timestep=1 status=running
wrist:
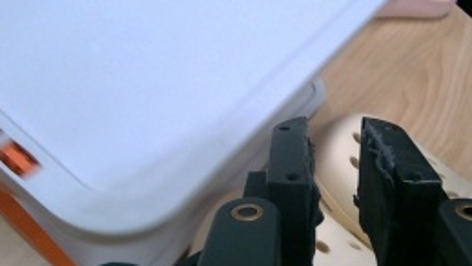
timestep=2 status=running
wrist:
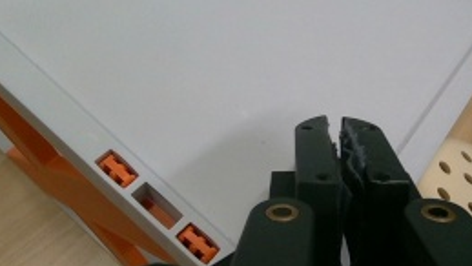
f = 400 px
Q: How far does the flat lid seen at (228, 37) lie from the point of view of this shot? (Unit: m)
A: around 0.130 metres
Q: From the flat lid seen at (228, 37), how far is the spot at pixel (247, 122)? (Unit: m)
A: around 0.032 metres
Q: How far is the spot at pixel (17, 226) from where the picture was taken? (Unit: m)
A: around 0.255 metres
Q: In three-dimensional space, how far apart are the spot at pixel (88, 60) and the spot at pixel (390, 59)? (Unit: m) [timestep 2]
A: around 0.099 metres
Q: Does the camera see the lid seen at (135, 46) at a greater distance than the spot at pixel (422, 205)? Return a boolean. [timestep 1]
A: true
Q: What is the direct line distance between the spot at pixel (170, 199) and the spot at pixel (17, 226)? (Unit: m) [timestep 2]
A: around 0.196 metres
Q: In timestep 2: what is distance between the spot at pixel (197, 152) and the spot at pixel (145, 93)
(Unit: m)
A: around 0.023 metres
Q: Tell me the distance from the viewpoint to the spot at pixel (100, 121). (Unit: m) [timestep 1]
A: around 0.115 metres
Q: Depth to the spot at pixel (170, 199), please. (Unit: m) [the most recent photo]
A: around 0.100 metres
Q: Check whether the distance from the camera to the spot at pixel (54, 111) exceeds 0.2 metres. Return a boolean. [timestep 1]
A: false
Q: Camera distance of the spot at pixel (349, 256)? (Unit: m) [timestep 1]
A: around 0.216 metres
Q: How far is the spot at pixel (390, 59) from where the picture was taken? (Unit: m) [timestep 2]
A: around 0.138 metres
